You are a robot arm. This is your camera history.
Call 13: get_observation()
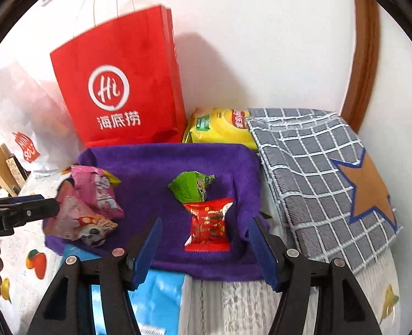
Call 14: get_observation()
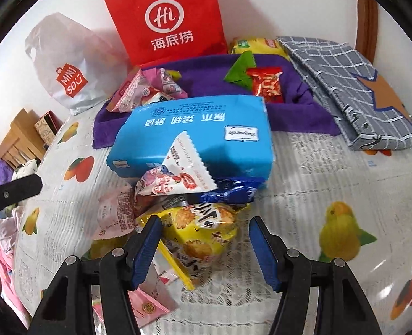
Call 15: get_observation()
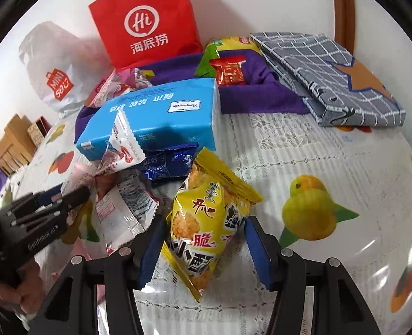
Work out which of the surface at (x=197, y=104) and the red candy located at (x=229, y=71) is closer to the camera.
The surface at (x=197, y=104) is nearer.
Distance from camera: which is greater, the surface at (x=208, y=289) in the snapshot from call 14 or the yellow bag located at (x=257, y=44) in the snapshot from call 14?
The yellow bag located at (x=257, y=44) in the snapshot from call 14 is deeper.
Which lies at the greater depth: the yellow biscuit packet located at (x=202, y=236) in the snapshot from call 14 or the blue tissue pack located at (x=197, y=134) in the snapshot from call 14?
The blue tissue pack, it's more distant.
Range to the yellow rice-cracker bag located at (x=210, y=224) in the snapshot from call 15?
Somewhere near 90 millimetres.
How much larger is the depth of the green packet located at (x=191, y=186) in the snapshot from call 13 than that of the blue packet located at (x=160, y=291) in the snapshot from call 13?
84 millimetres behind.
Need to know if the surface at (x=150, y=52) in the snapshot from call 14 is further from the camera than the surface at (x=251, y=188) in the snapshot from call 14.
yes
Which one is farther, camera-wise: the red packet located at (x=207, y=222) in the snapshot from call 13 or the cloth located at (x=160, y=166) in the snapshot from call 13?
It would be the cloth.
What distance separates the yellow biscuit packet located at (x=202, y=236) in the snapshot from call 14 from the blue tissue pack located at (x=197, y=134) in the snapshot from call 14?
Just about 81 millimetres.
